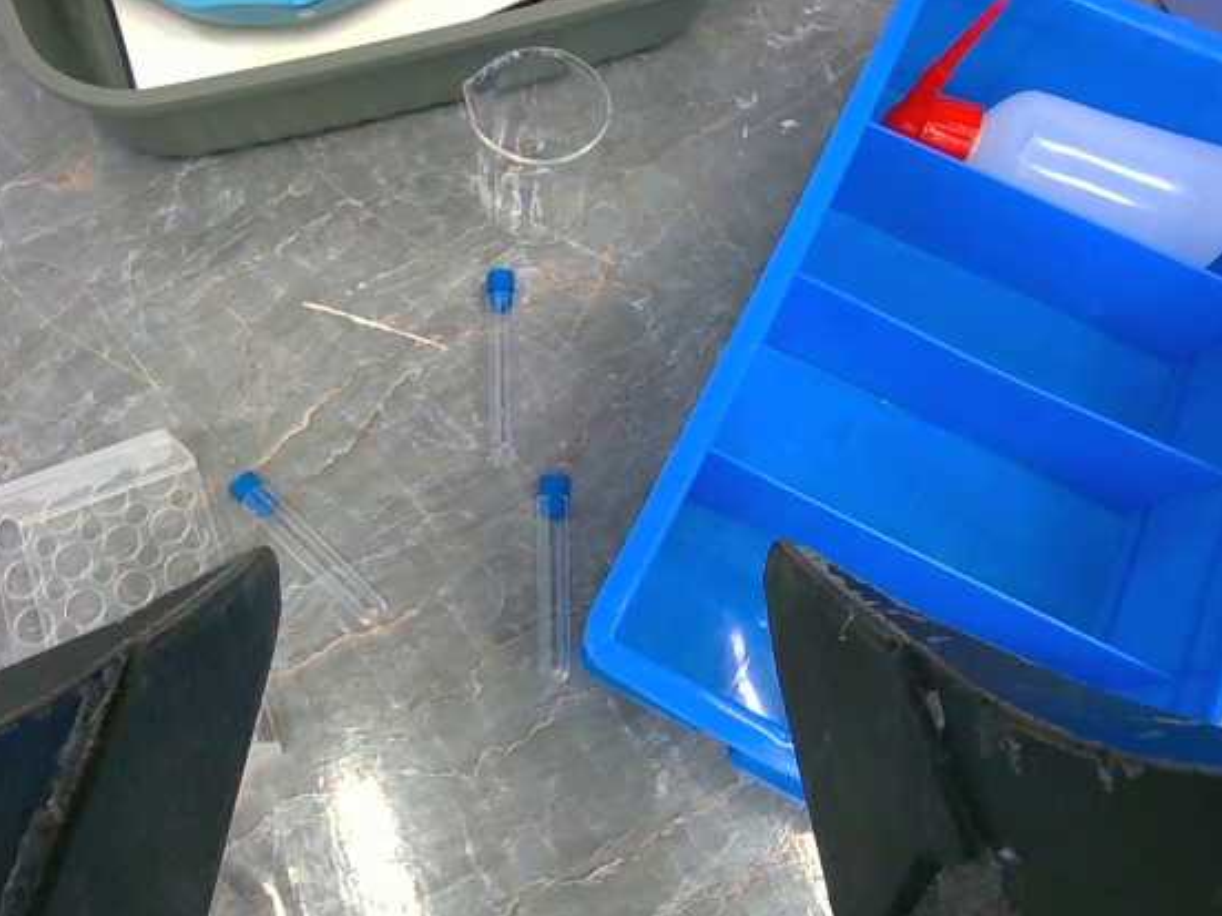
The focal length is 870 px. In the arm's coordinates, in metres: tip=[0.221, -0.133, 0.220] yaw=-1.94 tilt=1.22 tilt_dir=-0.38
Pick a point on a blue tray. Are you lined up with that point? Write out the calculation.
Blue tray: pixel (965, 395)
Spot straight below the gripper: (516, 683)
Gap right in the image ≈ 0.183 m
Gap up in the image ≈ 0.109 m
Image right, in the arm's axes = (cos(yaw), sin(yaw)) = (cos(-1.94), sin(-1.94)) = (-0.361, -0.933)
Image up, in the arm's axes = (-sin(yaw), cos(yaw)) = (0.933, -0.361)
Move = gap right × image right + gap up × image up = 0.183 × (-0.361, -0.933) + 0.109 × (0.933, -0.361) = (0.036, -0.210) m
Target = tip + move = (0.221, -0.133) + (0.036, -0.210) = (0.257, -0.343) m
Length of the move = √(0.036² + (-0.210)²) = 0.213 m
Lined up (within 0.02 m)? 0.213 ≥ 0.02, so no
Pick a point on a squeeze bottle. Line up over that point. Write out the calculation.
Squeeze bottle: pixel (1147, 180)
Spot straight below the gripper: (516, 683)
Gap right in the image ≈ 0.268 m
Gap up in the image ≈ 0.200 m
Image right, in the arm's axes = (cos(yaw), sin(yaw)) = (cos(-1.94), sin(-1.94)) = (-0.361, -0.933)
Image up, in the arm's axes = (-sin(yaw), cos(yaw)) = (0.933, -0.361)
Move = gap right × image right + gap up × image up = 0.268 × (-0.361, -0.933) + 0.200 × (0.933, -0.361) = (0.090, -0.322) m
Target = tip + move = (0.221, -0.133) + (0.090, -0.322) = (0.311, -0.455) m
Length of the move = √(0.090² + (-0.322)²) = 0.334 m
Lined up before moving (within 0.02 m)? 0.334 ≥ 0.02, so no
